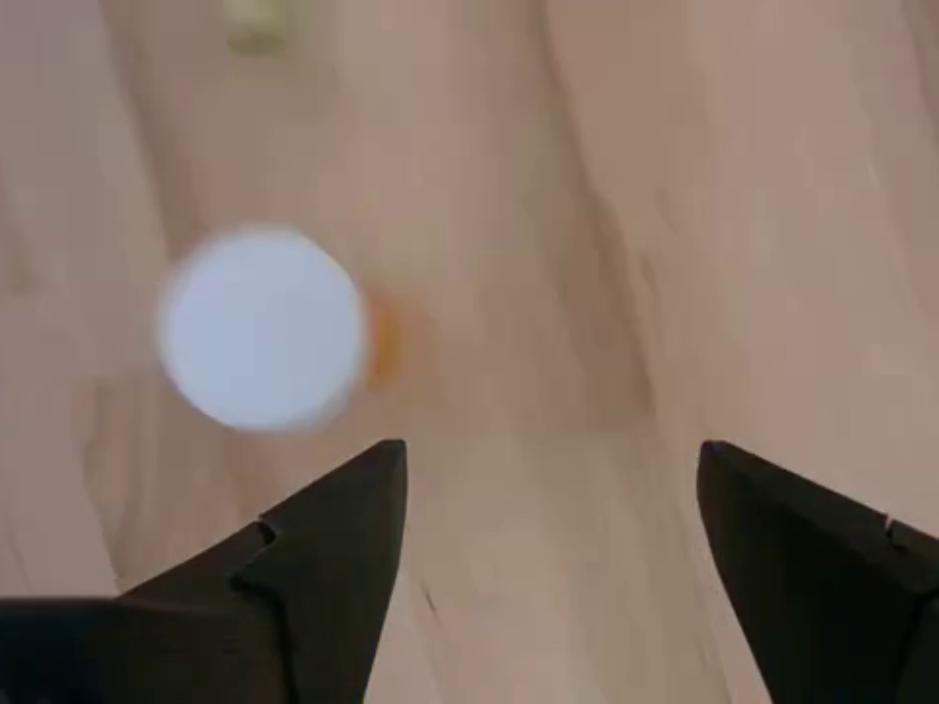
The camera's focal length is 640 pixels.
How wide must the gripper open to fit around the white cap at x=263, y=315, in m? about 0.044 meters
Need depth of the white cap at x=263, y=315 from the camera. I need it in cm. about 14.0 centimeters
